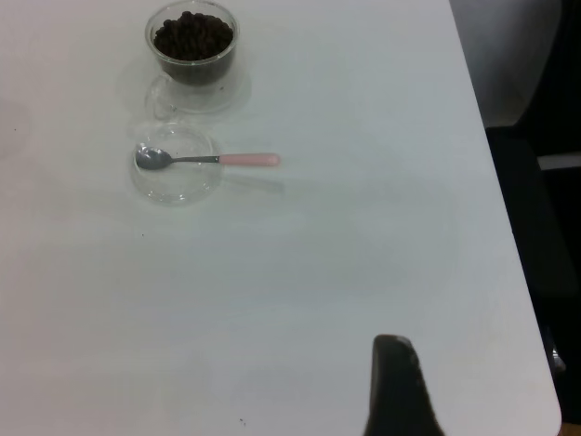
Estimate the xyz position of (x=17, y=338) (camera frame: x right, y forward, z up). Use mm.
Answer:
(-219, 455, -97)

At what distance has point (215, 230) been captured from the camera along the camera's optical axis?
511 millimetres

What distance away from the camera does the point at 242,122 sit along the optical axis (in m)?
0.570

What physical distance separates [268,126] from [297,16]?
159 mm

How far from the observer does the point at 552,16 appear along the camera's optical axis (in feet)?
3.044

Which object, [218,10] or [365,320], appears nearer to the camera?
[365,320]

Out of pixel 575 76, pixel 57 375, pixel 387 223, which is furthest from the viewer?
pixel 575 76

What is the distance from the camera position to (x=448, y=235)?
521mm

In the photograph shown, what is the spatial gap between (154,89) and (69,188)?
5.40 inches

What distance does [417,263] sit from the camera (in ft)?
1.661

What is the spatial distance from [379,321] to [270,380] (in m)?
0.105

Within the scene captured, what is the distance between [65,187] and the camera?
0.519 metres

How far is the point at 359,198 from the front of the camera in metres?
0.535

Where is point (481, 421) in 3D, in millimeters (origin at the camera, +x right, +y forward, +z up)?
(149, 445, -159)

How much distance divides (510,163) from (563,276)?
167 millimetres

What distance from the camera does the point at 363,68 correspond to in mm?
613

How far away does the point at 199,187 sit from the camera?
0.529 m

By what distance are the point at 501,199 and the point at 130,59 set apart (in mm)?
401

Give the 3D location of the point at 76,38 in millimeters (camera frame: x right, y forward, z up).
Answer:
(-228, 607, 192)

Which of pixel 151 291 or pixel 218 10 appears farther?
pixel 218 10

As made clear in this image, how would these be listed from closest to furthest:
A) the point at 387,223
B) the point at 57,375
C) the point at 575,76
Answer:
1. the point at 57,375
2. the point at 387,223
3. the point at 575,76

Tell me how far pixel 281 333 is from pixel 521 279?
219 mm

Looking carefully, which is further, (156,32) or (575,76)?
(575,76)
